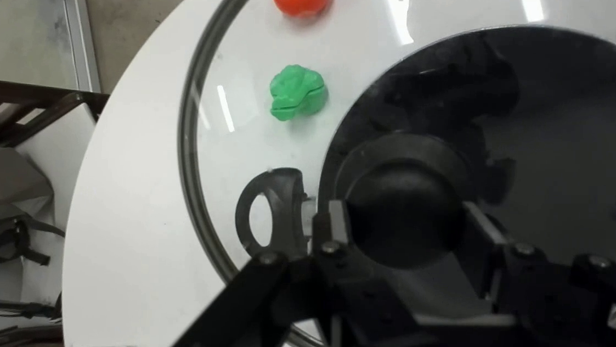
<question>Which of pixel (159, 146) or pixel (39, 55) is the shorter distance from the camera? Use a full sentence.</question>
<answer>Looking at pixel (159, 146) and pixel (39, 55), the camera sits closer to pixel (159, 146).</answer>
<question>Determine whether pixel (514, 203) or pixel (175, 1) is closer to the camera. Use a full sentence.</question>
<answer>The nearer to the camera, of pixel (514, 203) and pixel (175, 1), is pixel (514, 203).</answer>
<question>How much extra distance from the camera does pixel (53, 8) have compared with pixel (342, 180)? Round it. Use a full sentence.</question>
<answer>Along the optical axis, pixel (53, 8) lies beyond pixel (342, 180) by 1.6 meters.</answer>
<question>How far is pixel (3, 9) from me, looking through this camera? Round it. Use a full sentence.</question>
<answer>Pixel (3, 9) lies at roughly 1.9 meters from the camera.</answer>
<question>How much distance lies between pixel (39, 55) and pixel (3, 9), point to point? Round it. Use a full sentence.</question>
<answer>A straight line from pixel (39, 55) to pixel (3, 9) would be 0.3 meters long.</answer>
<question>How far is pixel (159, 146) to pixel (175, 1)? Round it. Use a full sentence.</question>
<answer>As the crow flies, pixel (159, 146) to pixel (175, 1) is 1.1 meters.</answer>
